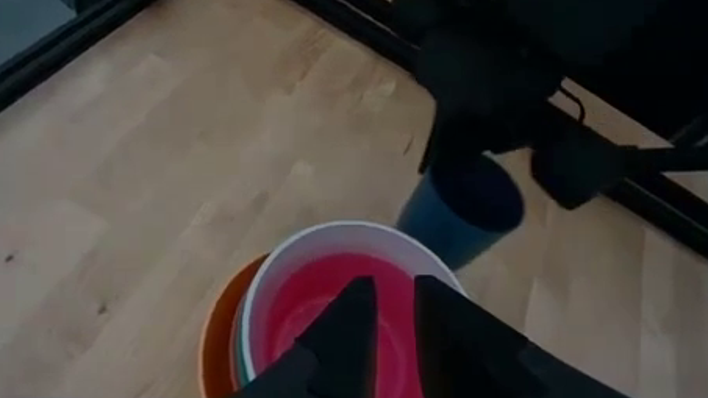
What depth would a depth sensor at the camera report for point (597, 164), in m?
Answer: 0.295
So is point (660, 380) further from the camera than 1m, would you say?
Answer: nope
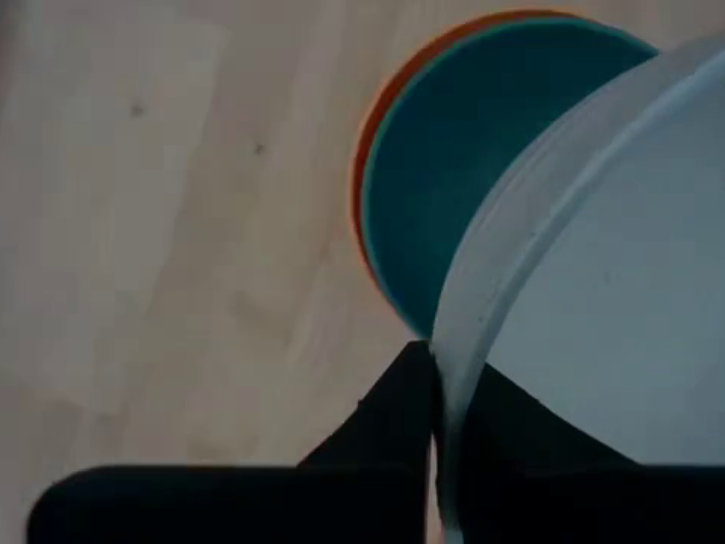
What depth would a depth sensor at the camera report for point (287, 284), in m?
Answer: 0.280
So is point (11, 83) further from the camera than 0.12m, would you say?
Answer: yep
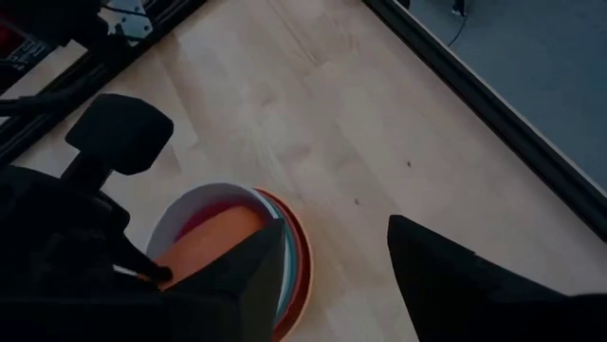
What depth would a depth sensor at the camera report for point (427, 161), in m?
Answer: 0.341
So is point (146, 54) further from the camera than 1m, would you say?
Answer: nope
